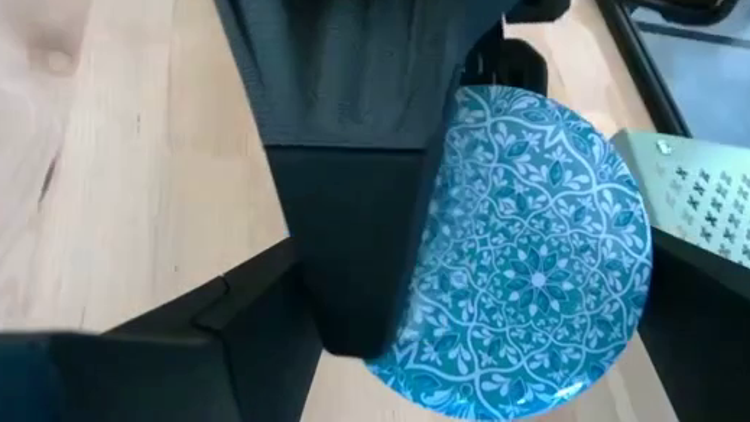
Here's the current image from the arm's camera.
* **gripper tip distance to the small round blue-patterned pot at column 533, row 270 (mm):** 27
